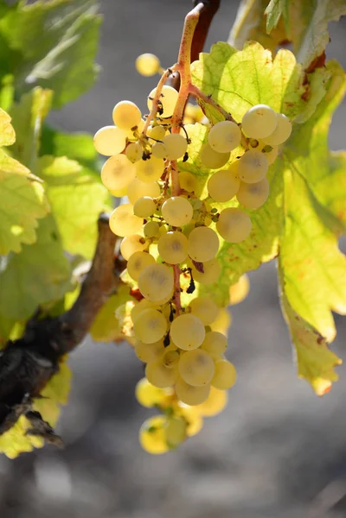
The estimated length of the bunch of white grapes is 16.5 cm.
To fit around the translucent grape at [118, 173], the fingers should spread 1.6 cm.
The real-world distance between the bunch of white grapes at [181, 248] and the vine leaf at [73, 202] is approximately 19.0 cm.
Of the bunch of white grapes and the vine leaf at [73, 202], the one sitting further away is the vine leaf.
